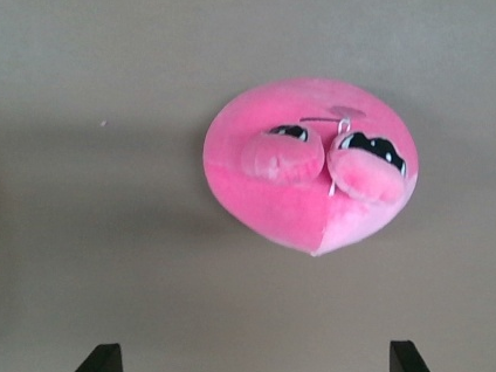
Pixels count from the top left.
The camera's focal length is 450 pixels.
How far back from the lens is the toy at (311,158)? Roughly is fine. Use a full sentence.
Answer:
The toy at (311,158) lies at roughly 11 inches from the camera.
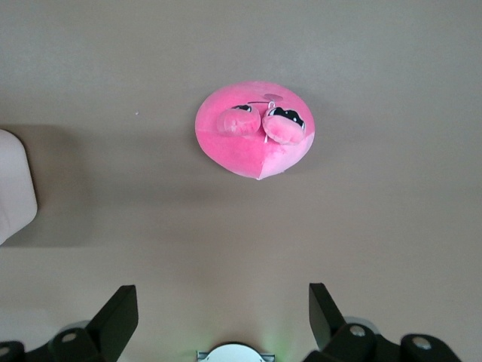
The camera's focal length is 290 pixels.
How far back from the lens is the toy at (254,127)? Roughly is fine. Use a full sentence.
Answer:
The toy at (254,127) lies at roughly 14 inches from the camera.
